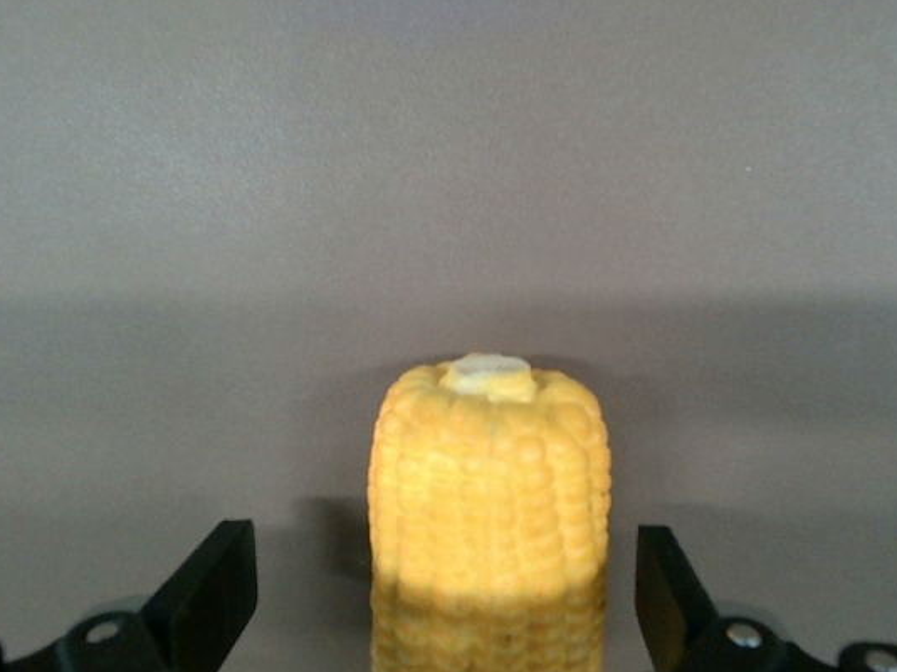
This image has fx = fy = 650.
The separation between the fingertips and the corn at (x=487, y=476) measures 51 mm.
